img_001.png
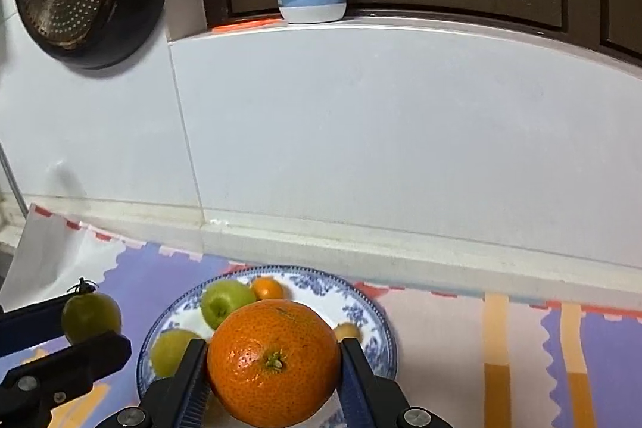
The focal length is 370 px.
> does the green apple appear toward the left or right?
left
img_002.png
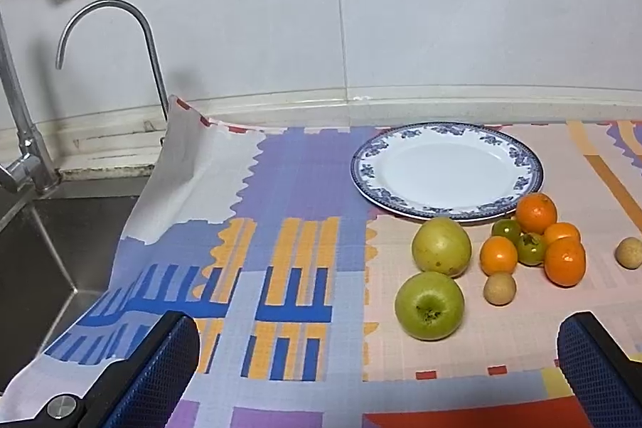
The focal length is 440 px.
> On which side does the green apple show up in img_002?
right
